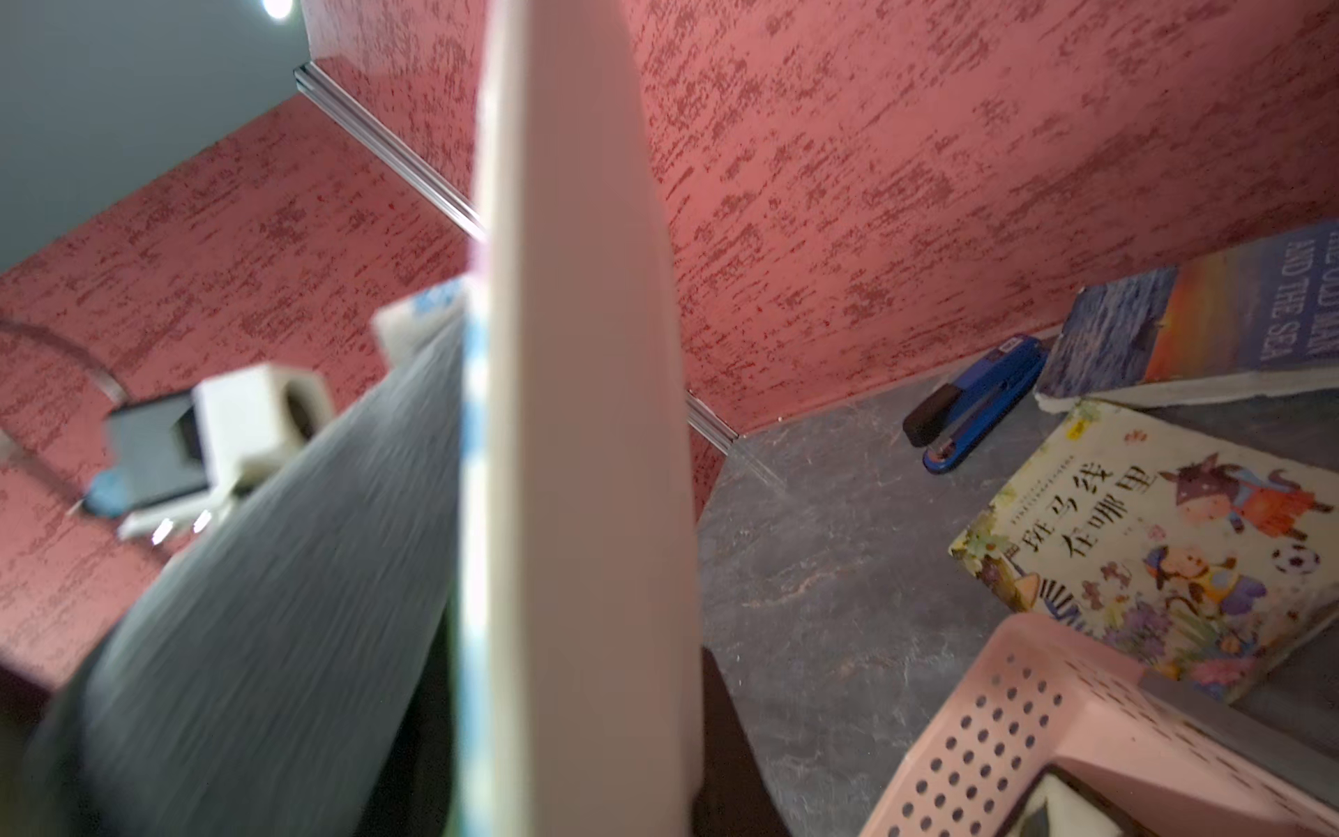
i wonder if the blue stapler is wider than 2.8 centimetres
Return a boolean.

True

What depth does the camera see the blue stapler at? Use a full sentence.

Seen from the camera, the blue stapler lies at a depth of 47.0 centimetres.

